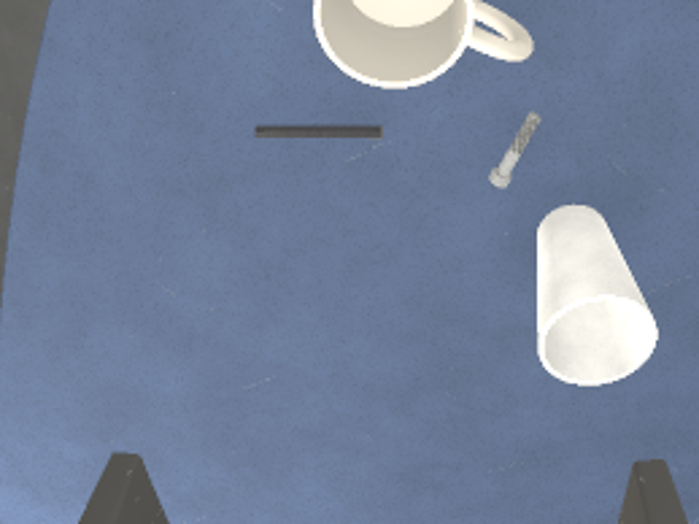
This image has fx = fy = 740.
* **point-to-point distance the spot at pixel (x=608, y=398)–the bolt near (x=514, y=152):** 0.24 m
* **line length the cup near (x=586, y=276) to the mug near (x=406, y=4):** 0.18 m
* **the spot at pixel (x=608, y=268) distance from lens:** 0.39 m
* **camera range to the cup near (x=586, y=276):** 0.38 m
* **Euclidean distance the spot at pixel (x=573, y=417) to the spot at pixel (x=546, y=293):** 0.22 m
